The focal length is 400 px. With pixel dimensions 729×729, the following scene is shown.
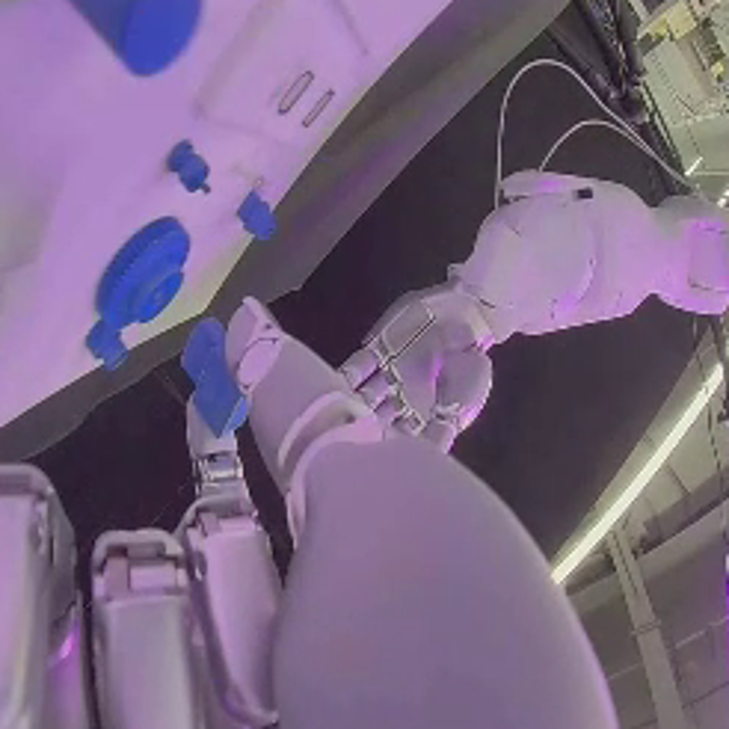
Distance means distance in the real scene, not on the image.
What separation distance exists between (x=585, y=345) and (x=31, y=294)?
51.13 inches

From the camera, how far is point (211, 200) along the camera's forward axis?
0.227 m

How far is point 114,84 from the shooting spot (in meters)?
0.100

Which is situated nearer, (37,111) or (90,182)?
(37,111)

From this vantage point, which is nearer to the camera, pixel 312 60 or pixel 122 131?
pixel 122 131

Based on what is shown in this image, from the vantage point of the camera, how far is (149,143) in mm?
141

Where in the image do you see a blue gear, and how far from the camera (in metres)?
(146, 268), 0.184 metres

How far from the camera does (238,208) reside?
271 millimetres

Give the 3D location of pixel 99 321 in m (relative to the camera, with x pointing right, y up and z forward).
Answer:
(-0.149, 0.027, 0.199)

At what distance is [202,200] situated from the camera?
0.712ft

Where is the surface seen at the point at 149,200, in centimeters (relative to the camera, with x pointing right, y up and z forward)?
(-9.7, 6.7, 17.0)

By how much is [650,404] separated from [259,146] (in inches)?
58.79

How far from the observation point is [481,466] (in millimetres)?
1129

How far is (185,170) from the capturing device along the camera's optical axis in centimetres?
16.3

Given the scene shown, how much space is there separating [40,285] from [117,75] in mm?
81

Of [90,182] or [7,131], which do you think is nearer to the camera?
[7,131]

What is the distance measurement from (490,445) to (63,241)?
44.63 inches

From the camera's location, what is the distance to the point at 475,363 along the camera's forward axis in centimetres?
28.7
